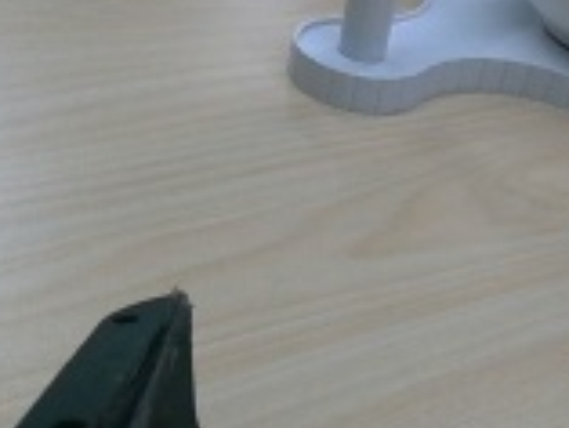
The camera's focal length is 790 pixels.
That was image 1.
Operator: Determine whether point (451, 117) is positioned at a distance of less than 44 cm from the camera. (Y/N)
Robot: Y.
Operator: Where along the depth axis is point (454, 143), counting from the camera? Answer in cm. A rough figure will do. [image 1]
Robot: It's about 31 cm away.
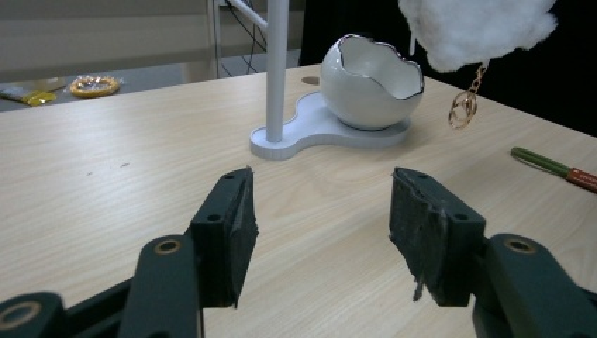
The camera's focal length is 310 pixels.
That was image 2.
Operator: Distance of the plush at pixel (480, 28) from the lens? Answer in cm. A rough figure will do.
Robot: Around 24 cm.
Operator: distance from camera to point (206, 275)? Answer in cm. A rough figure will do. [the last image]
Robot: Close to 7 cm.
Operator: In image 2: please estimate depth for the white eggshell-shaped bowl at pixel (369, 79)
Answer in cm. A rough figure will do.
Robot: 34 cm, roughly.
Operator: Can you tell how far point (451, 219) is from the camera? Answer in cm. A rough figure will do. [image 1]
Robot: Around 27 cm.
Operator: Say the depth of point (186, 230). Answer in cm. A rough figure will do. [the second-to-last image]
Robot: 24 cm, roughly.
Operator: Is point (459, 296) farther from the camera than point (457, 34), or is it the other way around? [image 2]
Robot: Point (457, 34) is the more distant one.
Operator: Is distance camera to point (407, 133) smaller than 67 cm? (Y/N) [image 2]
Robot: Y.
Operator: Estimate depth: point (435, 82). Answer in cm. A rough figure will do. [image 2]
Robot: Point (435, 82) sits about 65 cm away.
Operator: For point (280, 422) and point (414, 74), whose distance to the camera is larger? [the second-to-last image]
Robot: Point (414, 74).
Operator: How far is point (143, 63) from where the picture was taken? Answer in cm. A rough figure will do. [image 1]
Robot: Approximately 33 cm.
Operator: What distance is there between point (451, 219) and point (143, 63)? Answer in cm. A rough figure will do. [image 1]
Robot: Looks like 14 cm.
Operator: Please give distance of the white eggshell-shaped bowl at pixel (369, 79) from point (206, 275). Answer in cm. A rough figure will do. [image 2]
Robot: They're about 31 cm apart.
